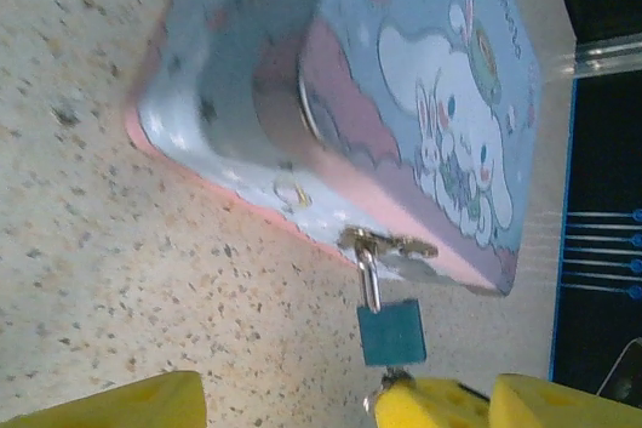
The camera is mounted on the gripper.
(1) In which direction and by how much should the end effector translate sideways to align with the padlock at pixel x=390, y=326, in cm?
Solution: right: 1.7
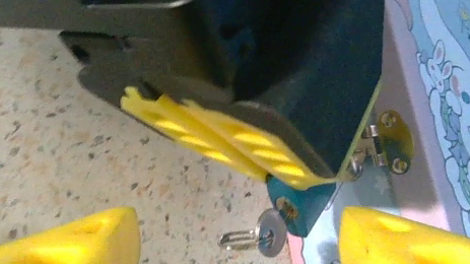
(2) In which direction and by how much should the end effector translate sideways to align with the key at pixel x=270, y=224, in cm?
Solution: right: 1.1
